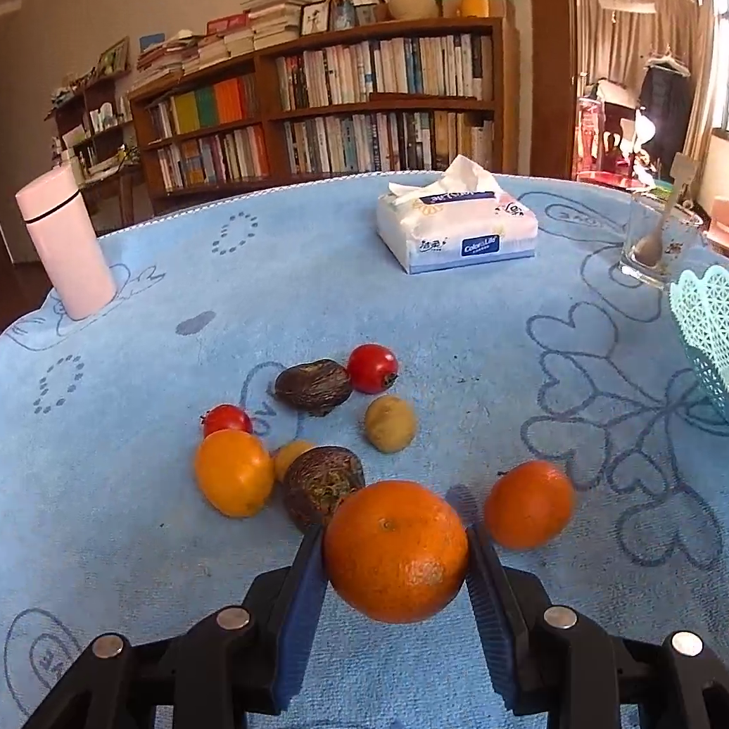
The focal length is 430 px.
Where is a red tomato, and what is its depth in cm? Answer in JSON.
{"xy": [371, 369], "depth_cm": 24.0}
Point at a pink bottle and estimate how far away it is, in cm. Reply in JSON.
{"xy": [54, 210], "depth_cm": 26.5}
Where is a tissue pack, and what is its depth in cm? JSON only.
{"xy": [461, 219], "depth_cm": 32.5}
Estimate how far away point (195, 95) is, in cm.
125.2
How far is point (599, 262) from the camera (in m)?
0.358
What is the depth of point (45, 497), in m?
0.199
